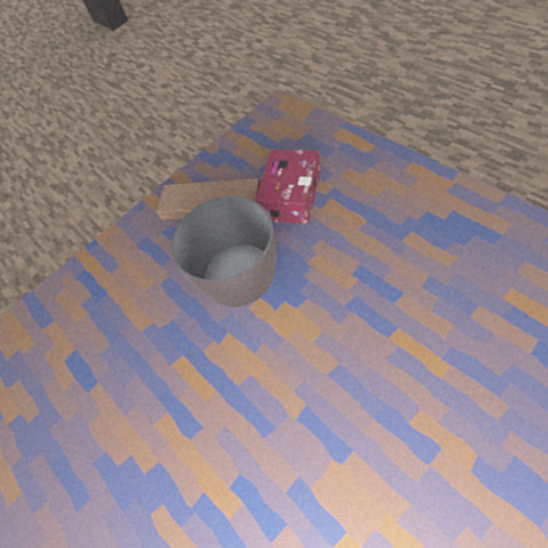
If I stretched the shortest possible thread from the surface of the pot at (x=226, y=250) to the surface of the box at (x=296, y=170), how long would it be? 0.04 m
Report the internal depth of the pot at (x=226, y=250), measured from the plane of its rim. 0.09 m
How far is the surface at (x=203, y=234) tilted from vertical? 9 degrees
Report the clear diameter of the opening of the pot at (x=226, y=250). 0.13 m
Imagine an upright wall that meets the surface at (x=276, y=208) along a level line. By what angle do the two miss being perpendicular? 89 degrees
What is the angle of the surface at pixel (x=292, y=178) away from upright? 90 degrees
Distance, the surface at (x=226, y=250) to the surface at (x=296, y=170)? 0.16 m
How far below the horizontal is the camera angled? 57 degrees
